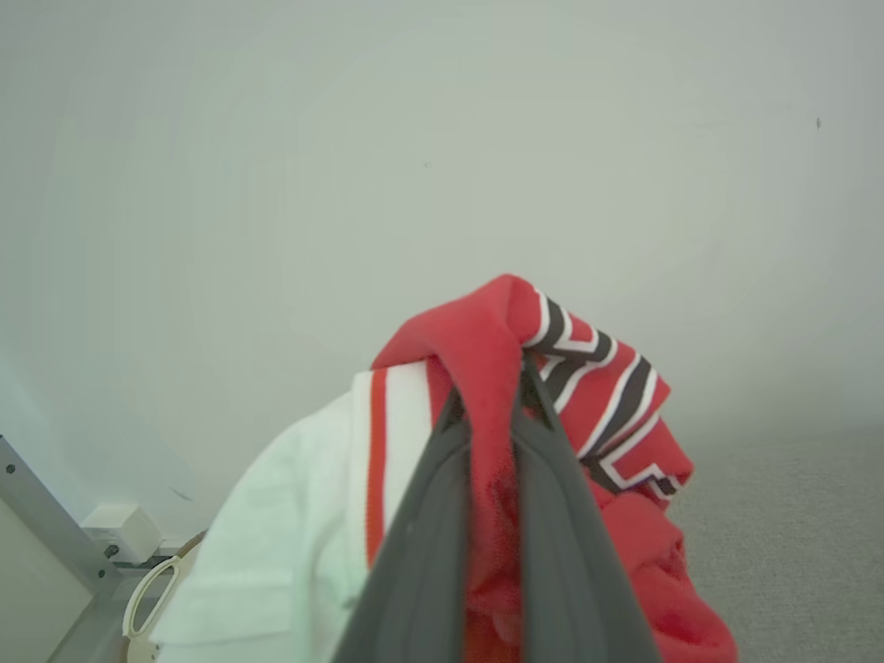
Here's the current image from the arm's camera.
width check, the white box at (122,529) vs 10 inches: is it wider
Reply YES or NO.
NO

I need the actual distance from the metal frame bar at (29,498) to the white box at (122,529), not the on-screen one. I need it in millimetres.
117 millimetres

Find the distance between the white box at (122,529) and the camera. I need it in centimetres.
60.8 centimetres

